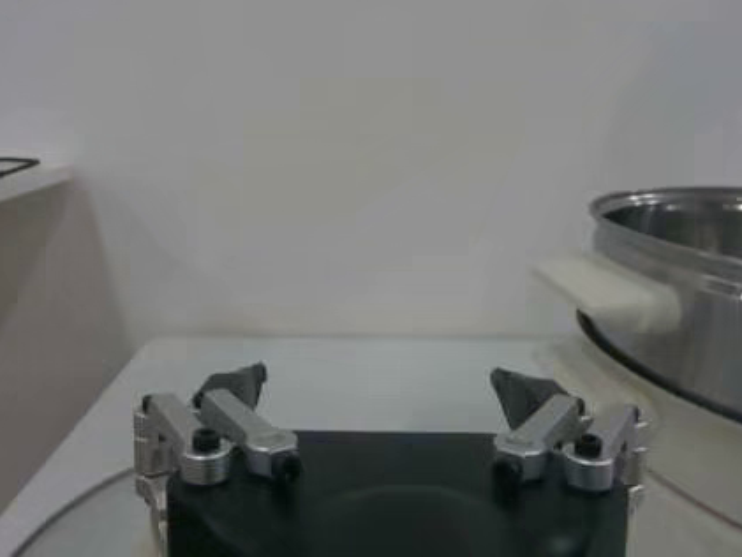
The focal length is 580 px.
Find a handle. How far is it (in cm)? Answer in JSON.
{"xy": [628, 300], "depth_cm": 28.0}
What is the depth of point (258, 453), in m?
0.14
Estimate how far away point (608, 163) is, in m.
0.66
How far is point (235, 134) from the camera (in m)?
0.65
